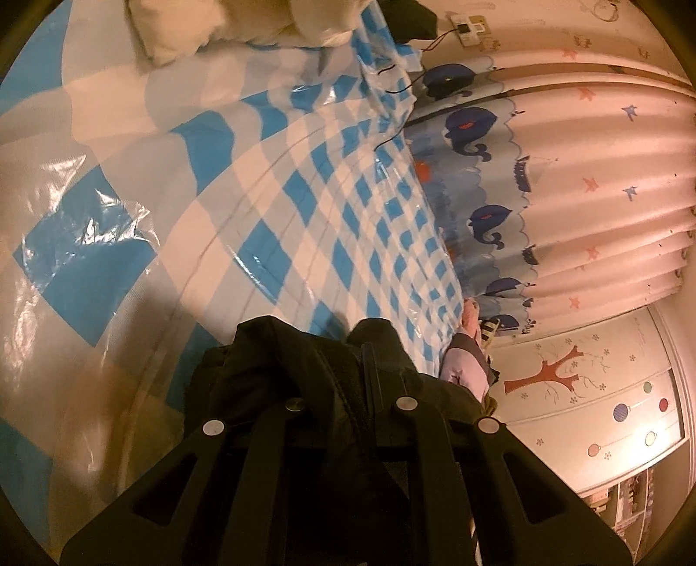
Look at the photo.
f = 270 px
The depth at the checked cover at (304, 209) is 301 mm.
The surface at (421, 277) appears at a camera distance of 777 mm.
The extra depth of the surface at (466, 142) over the surface at (346, 188) is 426 mm.
The depth of the surface at (429, 356) is 713 mm.
Measured from the camera, the surface at (290, 90) is 260 mm away.
The estimated depth of the surface at (146, 328) from the camera is 104 mm.
The 3D distance between the surface at (421, 277) and the checked cover at (304, 209) comes to 552 mm.
A string stretched from the surface at (429, 356) to the surface at (146, 328) would measure 718 mm.
